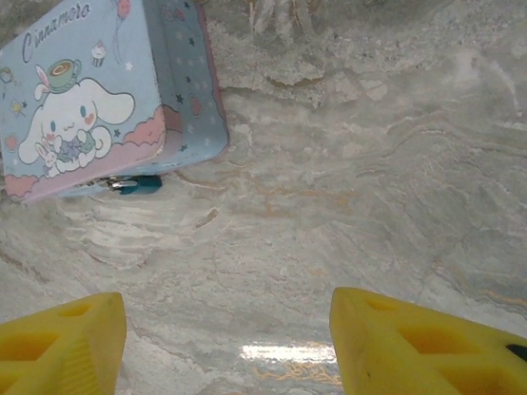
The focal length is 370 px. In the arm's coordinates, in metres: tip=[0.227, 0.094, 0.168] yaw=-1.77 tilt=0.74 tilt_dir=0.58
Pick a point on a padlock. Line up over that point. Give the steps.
Padlock: at (135, 184)
Where the gripper would land: (367, 235)
Gap right in the image ≈ -0.165 m
Gap up in the image ≈ 0.032 m
Image right, in the arm's axes = (cos(yaw), sin(yaw)) = (cos(-1.77), sin(-1.77)) = (-0.198, -0.980)
Image up, in the arm's axes = (-sin(yaw), cos(yaw)) = (0.980, -0.198)
Move = gap right * image right + gap up * image up = -0.165 * (-0.198, -0.980) + 0.032 * (0.980, -0.198) = (0.064, 0.155) m
Target = tip + move = (0.227, 0.094) + (0.064, 0.155) = (0.291, 0.249) m
Distance to move = sqrt(0.064^2 + 0.155^2) = 0.168 m
Lined up before moving (within 0.02 m)? 0.168 >= 0.02, so no
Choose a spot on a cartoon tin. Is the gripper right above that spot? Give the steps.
Cartoon tin: at (89, 101)
Where the gripper would land: (367, 235)
Gap right in the image ≈ -0.155 m
Gap up in the image ≈ 0.087 m
Image right, in the arm's axes = (cos(yaw), sin(yaw)) = (cos(-1.77), sin(-1.77)) = (-0.198, -0.980)
Image up, in the arm's axes = (-sin(yaw), cos(yaw)) = (0.980, -0.198)
Move = gap right * image right + gap up * image up = -0.155 * (-0.198, -0.980) + 0.087 * (0.980, -0.198) = (0.116, 0.135) m
Target = tip + move = (0.227, 0.094) + (0.116, 0.135) = (0.343, 0.229) m
Distance to move = sqrt(0.116^2 + 0.135^2) = 0.178 m
Lined up (within 0.02 m)? 0.178 >= 0.02, so no
